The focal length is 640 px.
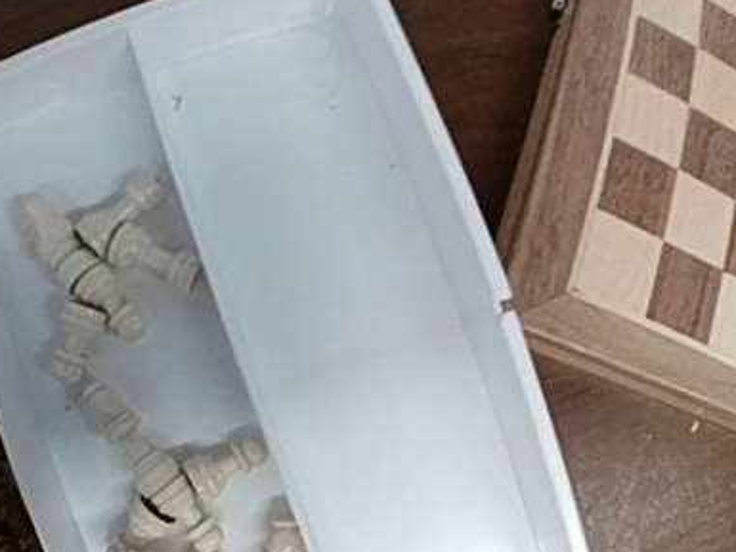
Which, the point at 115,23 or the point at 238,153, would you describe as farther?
the point at 238,153

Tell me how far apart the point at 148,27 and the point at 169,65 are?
0.026 metres

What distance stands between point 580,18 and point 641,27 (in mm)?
28

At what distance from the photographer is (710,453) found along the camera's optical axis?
23.9cm

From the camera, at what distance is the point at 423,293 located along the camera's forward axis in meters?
0.229

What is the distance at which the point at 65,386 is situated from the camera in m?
0.207

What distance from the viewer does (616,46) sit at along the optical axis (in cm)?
23.4

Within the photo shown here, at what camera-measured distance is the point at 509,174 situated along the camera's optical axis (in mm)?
245

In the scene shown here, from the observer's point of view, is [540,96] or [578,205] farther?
[540,96]

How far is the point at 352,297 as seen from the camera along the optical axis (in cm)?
22.6

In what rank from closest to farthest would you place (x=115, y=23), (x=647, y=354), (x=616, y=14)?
1. (x=115, y=23)
2. (x=647, y=354)
3. (x=616, y=14)

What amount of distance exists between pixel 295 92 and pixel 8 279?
126 mm

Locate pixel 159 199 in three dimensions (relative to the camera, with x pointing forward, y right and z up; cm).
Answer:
(21.6, -7.2, 2.8)

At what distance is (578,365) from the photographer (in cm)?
22.7

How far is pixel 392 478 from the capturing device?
0.714 ft

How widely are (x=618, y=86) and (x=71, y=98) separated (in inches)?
8.08

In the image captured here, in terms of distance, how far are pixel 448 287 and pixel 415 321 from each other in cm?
1.7

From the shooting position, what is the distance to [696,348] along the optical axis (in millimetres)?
218

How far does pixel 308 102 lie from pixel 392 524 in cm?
15.7

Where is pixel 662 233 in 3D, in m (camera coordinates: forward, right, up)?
(0.223, 0.109, 0.018)

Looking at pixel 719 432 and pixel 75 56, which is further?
pixel 719 432

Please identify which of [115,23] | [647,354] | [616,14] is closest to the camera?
[115,23]

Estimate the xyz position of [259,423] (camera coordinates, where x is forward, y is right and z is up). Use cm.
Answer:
(19.9, -3.5, -4.7)
